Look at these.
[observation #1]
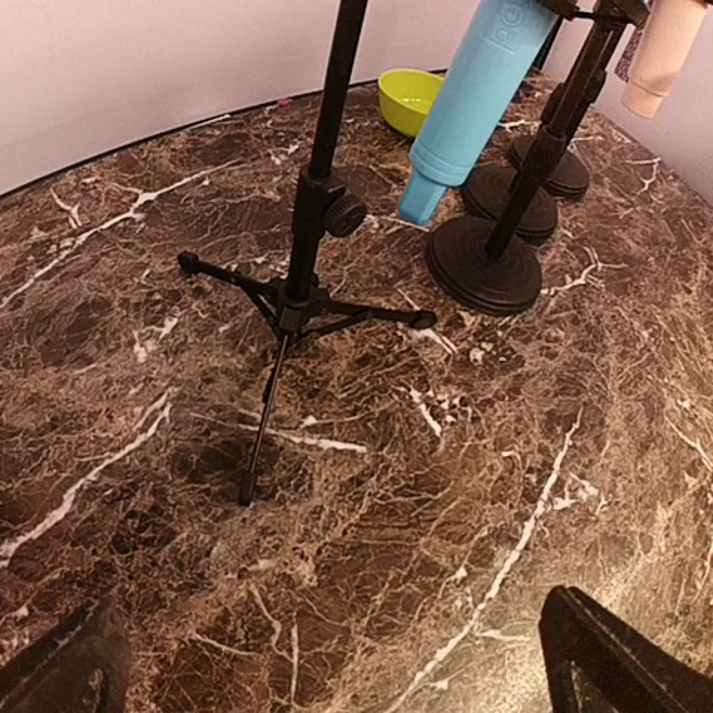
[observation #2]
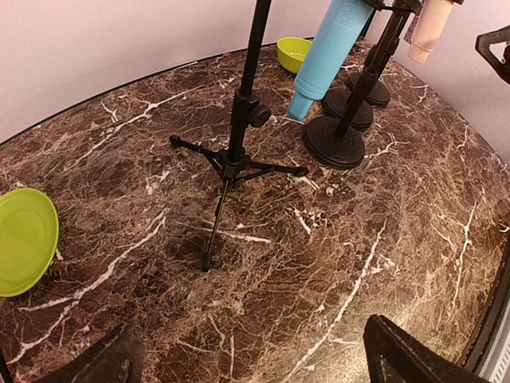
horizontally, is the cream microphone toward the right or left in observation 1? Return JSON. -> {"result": "right"}
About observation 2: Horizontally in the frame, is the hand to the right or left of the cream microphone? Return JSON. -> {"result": "left"}
